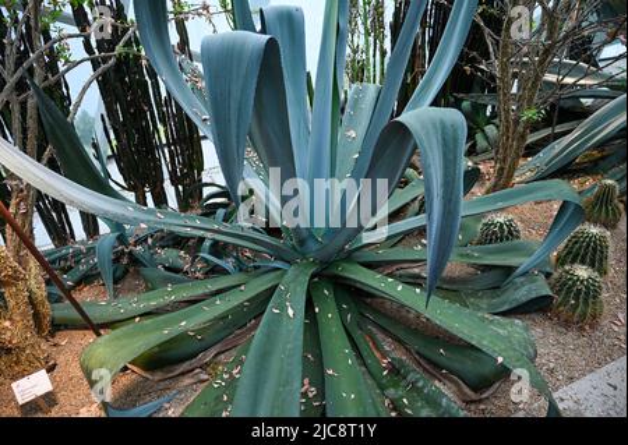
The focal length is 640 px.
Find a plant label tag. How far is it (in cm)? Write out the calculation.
Position in the image: (32, 387)
Edge pixels: (16, 395), (49, 378)
Size in the image = sqrt((49 - 16)**2 + (395 - 378)**2) = 37 px
Physical size ~ 11.4 cm
Depth = focal length * physical size / size in the image = 640 * 11.4 / 37 = 197.2 cm
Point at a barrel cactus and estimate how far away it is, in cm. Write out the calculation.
Position in the image: (578, 295)
Edge pixels: (571, 265), (584, 324)
Size in the image = sqrt((584 - 571)**2 + (324 - 265)**2) = 60 px
Physical size ~ 20.4 cm
Depth = focal length * physical size / size in the image = 640 * 20.4 / 60 = 217.6 cm
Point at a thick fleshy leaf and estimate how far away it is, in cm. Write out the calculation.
Position in the image: (501, 202)
Edge pixels: (350, 247), (579, 208)
Size in the image = sqrt((579 - 350)**2 + (247 - 208)**2) = 232 px
Physical size ~ 75.5 cm
Depth = focal length * physical size / size in the image = 640 * 75.5 / 232 = 208.3 cm
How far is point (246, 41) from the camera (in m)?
1.680
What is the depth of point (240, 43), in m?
1.678
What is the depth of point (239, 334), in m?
2.234
